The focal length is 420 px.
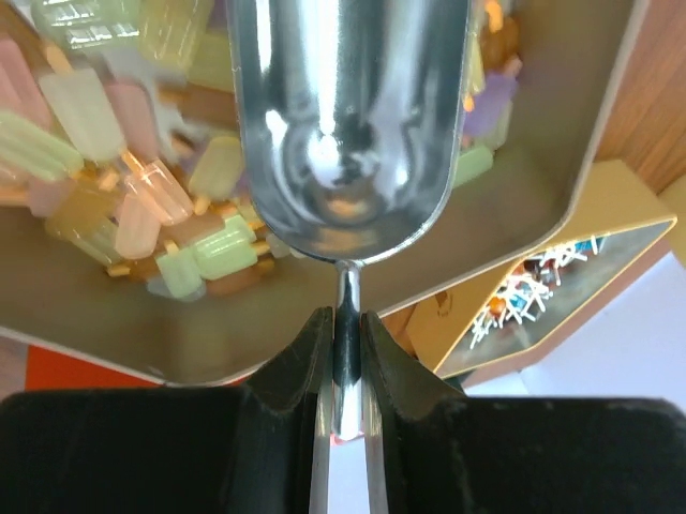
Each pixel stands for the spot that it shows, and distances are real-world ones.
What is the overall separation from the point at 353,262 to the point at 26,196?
121mm

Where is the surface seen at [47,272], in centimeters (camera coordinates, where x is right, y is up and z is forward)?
(-11.4, -0.3, 15.6)

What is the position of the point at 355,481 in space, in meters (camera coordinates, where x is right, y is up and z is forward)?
(0.006, -0.350, 0.673)

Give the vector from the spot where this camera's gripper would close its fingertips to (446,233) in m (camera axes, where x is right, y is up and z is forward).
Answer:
(0.046, 0.032, 0.049)

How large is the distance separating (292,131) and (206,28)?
0.04m

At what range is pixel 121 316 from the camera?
185 millimetres

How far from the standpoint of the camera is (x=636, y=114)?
0.23 m

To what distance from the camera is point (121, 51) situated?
11.4 cm

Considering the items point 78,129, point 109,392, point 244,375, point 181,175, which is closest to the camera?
point 109,392

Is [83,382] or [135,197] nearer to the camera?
[135,197]

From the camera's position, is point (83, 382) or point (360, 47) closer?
point (360, 47)

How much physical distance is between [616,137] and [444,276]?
14.9 centimetres

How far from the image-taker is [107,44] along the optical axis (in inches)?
4.41

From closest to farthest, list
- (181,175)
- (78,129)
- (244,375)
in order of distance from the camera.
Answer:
(78,129)
(181,175)
(244,375)

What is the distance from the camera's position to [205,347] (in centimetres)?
19.4

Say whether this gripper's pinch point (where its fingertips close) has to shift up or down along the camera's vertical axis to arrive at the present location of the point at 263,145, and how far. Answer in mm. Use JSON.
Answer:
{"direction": "up", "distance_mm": 48}

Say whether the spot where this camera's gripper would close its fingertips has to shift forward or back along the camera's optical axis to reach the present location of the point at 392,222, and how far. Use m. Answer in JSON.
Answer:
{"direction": "back", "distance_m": 0.030}

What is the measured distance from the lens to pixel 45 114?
12.3cm

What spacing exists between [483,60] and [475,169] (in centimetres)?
5.3

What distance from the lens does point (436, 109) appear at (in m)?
0.11

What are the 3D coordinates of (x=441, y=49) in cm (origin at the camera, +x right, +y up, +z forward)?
(2.2, 5.2, 10.2)

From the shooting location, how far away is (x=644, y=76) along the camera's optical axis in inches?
8.14

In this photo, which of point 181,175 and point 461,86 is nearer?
point 461,86

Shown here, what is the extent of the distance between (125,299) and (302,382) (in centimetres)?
14.2

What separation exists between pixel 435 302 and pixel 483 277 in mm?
71

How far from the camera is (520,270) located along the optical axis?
0.31m

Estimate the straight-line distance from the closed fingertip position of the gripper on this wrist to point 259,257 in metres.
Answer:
0.08
